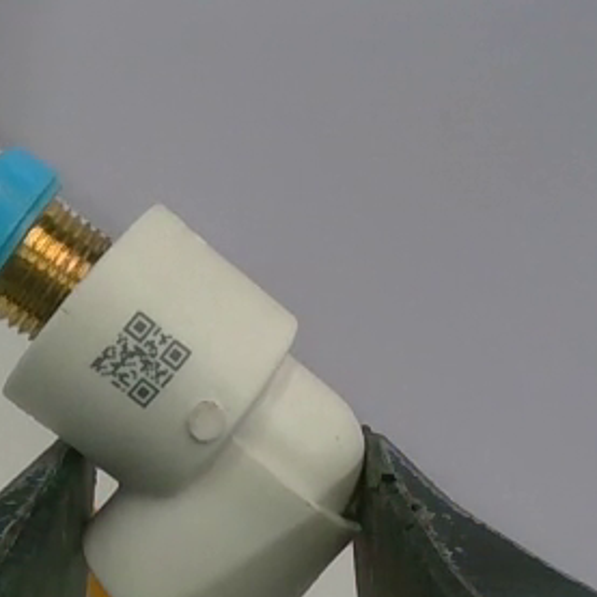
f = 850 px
With the camera unmoved, the horizontal direction the QR code must move in to be centred is right.
The elbow fitting is the target; the vertical direction the QR code needs to travel in the image is down.
